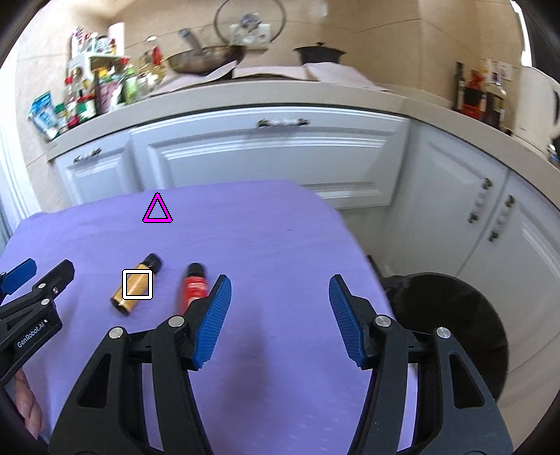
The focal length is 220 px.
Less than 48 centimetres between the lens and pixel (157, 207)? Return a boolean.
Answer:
true
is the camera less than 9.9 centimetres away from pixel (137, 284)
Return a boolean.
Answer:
false
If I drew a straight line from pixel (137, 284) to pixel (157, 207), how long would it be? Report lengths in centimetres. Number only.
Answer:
16.4
